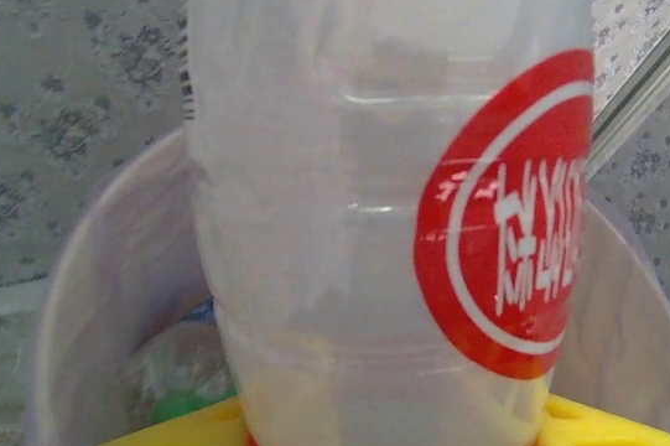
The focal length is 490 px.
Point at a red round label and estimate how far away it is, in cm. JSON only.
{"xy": [497, 245], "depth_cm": 5.7}
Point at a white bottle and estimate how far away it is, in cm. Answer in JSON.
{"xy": [390, 125], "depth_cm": 5.4}
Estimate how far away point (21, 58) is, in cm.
29.5
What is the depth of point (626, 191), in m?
0.721
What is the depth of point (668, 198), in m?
0.668
